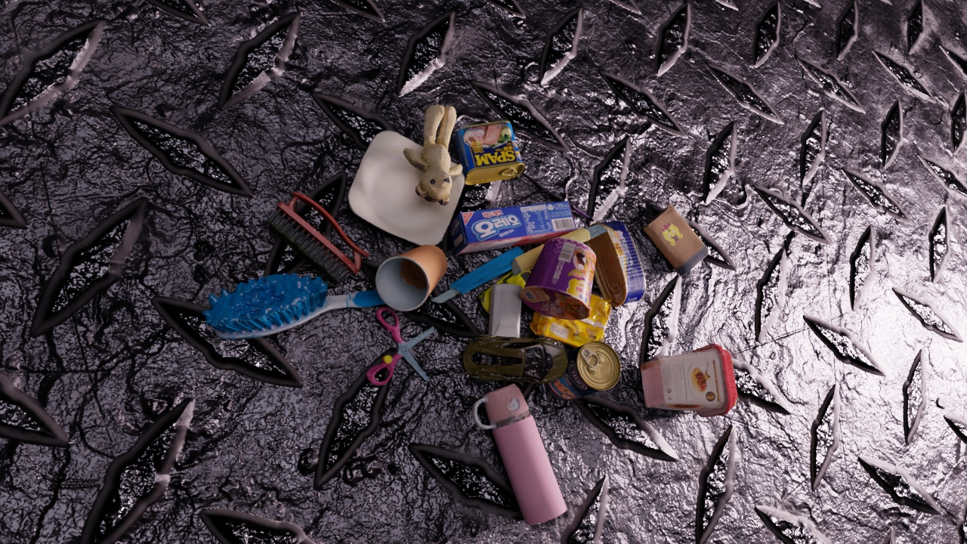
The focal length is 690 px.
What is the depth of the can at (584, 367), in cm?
107.7
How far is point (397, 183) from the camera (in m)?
1.07
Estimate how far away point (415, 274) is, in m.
0.96
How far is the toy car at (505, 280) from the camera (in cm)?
111.2
